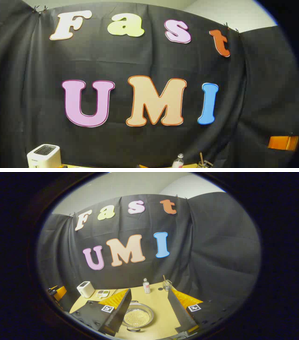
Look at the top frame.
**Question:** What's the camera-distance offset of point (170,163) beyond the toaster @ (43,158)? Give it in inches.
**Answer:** 15.2 in

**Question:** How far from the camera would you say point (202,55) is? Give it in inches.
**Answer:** 34.8 in

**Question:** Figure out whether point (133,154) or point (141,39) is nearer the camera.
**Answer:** Point (133,154)

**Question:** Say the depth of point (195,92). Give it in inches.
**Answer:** 33.0 in

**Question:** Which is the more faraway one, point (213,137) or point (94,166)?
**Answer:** Point (213,137)

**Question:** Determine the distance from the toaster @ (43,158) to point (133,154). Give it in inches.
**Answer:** 19.5 in

